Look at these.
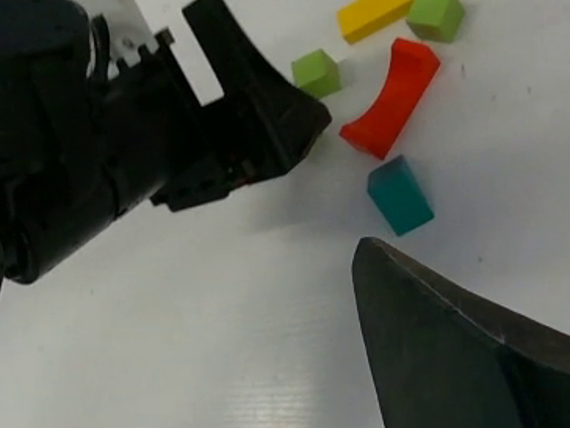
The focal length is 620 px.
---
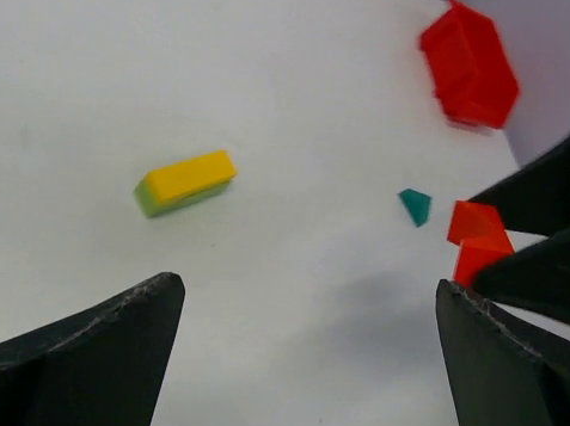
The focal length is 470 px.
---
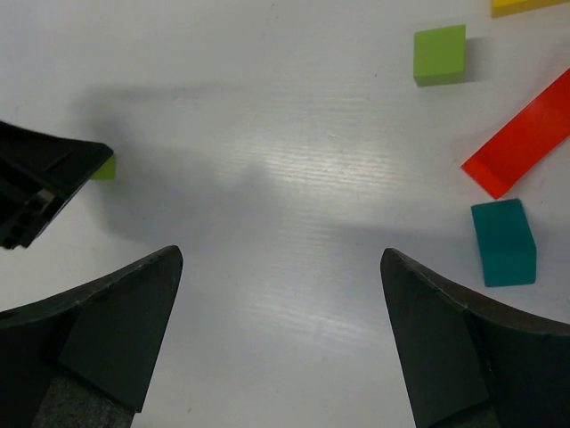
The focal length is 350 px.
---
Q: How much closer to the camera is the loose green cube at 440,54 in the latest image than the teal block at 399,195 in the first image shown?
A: 18 centimeters
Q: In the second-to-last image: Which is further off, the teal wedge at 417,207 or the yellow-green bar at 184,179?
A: The teal wedge
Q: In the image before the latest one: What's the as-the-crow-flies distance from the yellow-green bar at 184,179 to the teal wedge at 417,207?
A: ~31 centimeters
